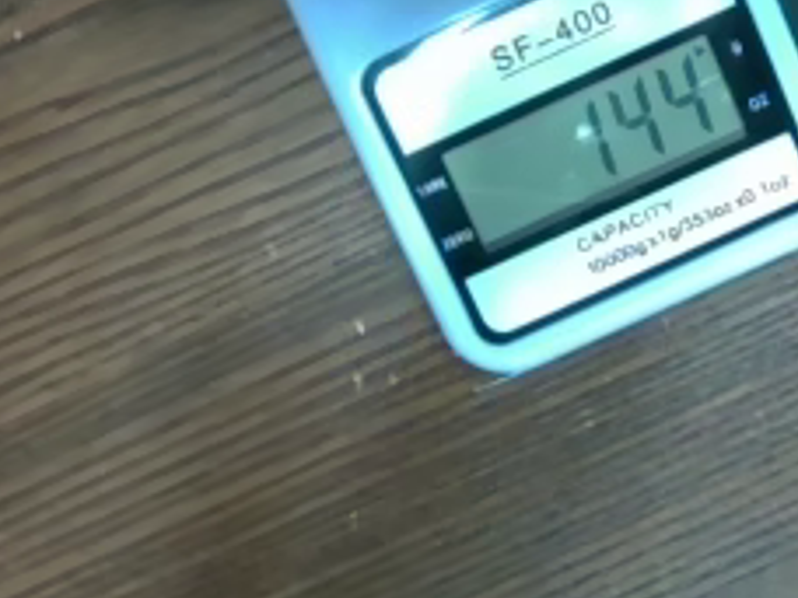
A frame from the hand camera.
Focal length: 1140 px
State which way the white scale @ <680, 33> must move sideways for it to be horizontally centred in the photo.
Answer: Left
Relative to the display @ <635, 124>, where is the white scale @ <680, 33> along the camera's left/right, up/down and forward/back axes? In cm, please.
Answer: Right by 0.8 cm, up by 1.6 cm and back by 0.2 cm
Is the display @ <635, 124> less than 3 cm wide?
Answer: Yes
